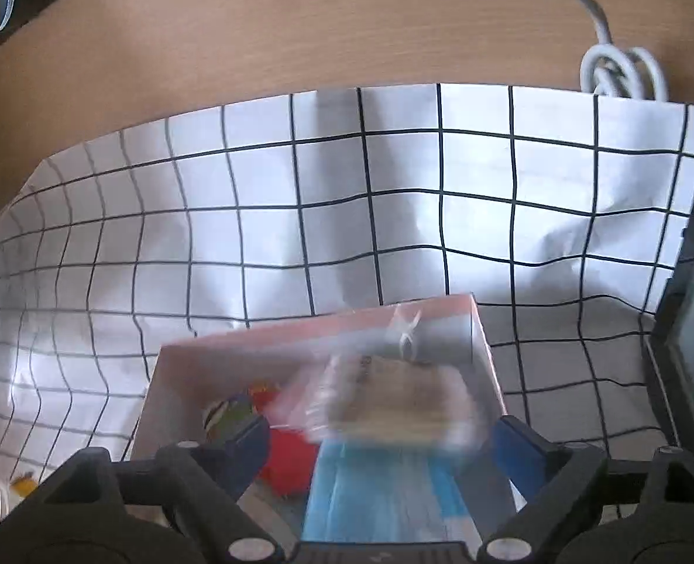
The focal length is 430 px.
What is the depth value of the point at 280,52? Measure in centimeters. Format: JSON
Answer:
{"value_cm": 23.3}
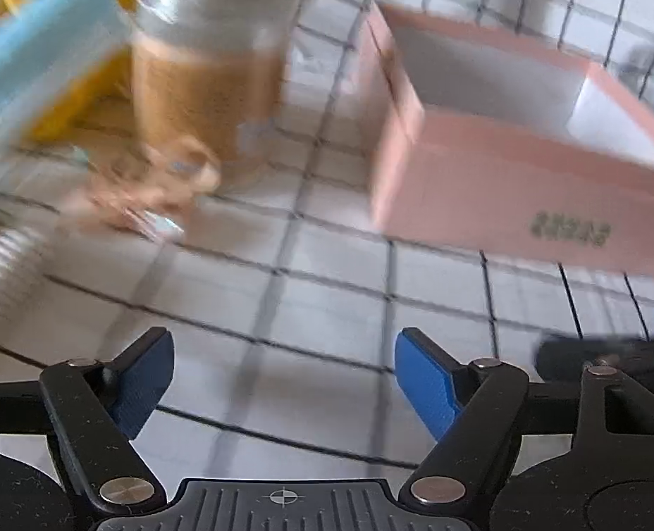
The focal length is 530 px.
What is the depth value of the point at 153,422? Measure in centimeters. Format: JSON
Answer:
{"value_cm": 15.5}
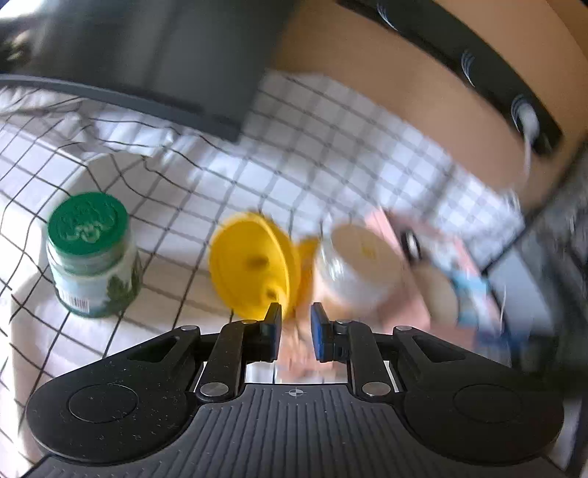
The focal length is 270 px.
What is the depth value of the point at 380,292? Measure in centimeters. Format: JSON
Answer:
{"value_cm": 21.2}
